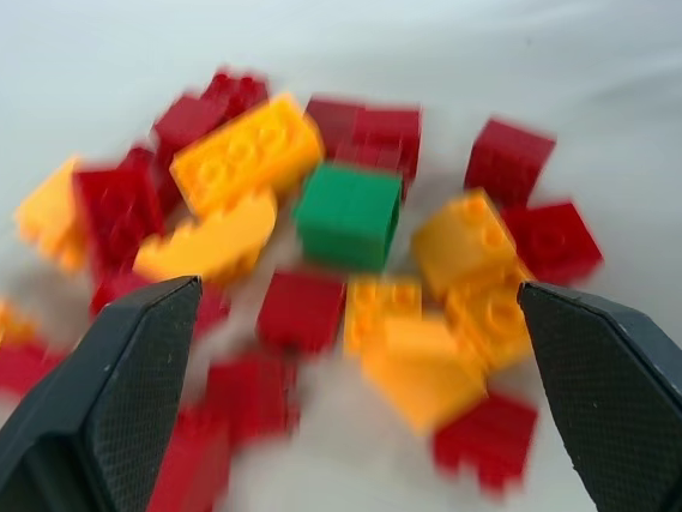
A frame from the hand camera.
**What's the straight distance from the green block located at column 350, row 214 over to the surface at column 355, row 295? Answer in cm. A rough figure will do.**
3

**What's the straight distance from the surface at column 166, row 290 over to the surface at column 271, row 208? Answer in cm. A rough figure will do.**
11

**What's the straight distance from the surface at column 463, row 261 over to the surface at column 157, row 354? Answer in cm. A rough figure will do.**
12

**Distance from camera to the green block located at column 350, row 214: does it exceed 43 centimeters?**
Nope

